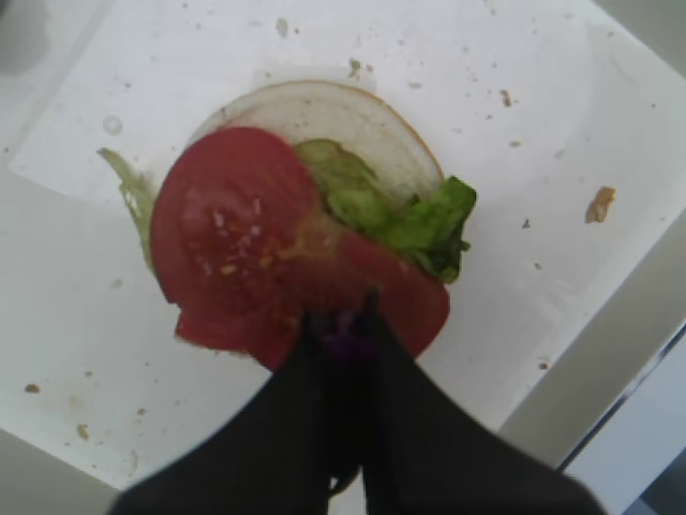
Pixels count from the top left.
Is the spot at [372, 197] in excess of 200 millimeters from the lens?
Nope

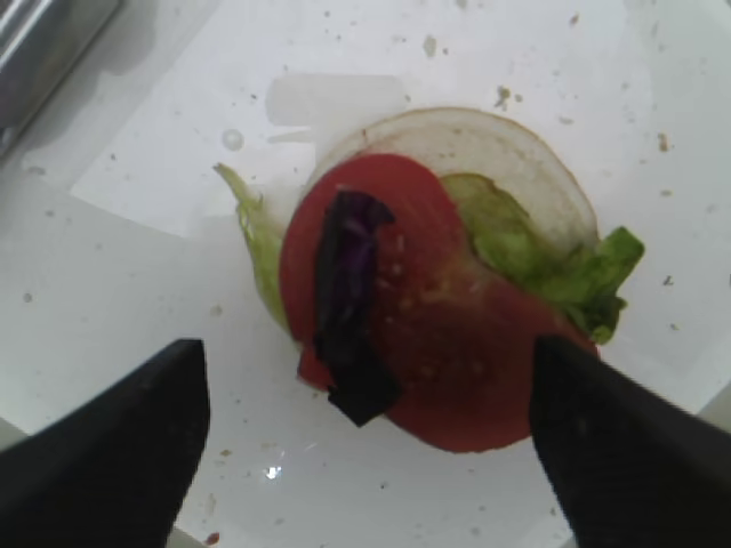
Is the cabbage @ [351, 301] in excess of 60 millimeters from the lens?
Yep

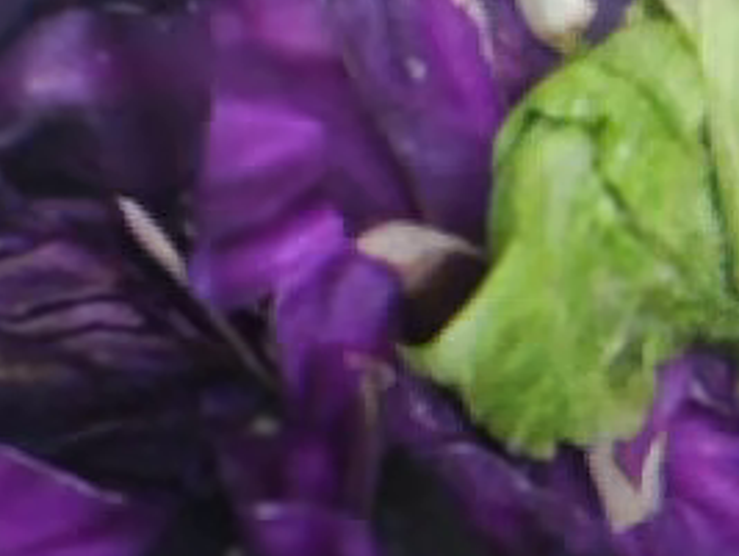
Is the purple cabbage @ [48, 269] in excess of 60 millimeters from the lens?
Yep

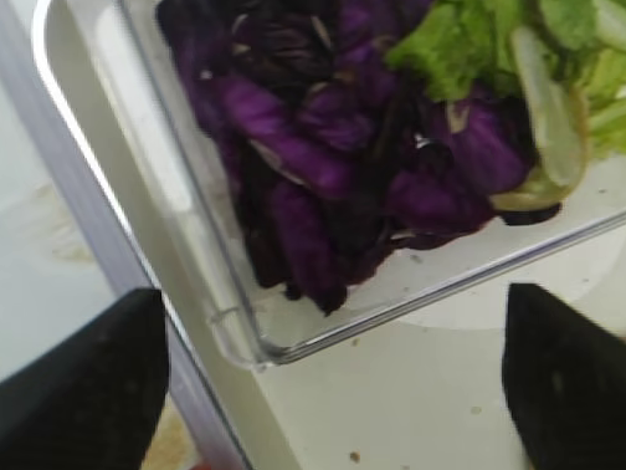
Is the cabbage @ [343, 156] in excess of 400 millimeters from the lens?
Nope

